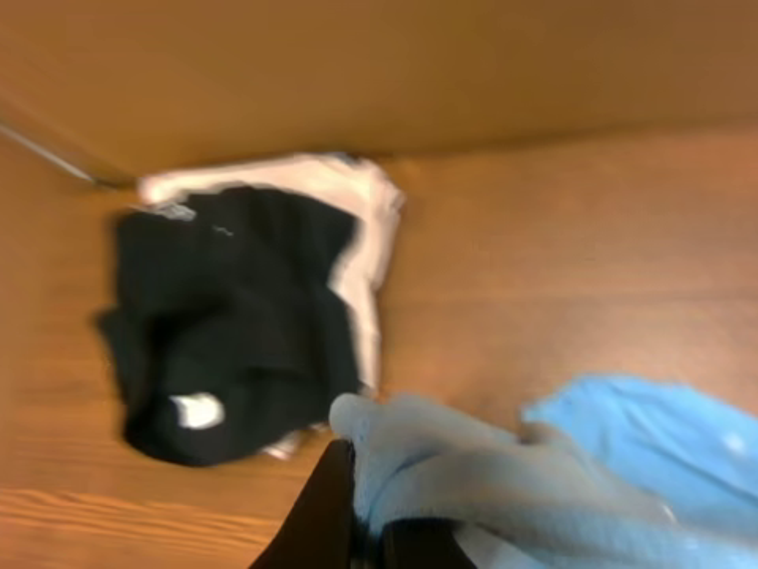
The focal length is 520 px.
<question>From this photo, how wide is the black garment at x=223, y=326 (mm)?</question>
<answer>209</answer>
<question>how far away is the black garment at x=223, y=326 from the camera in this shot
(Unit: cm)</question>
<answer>39.4</answer>
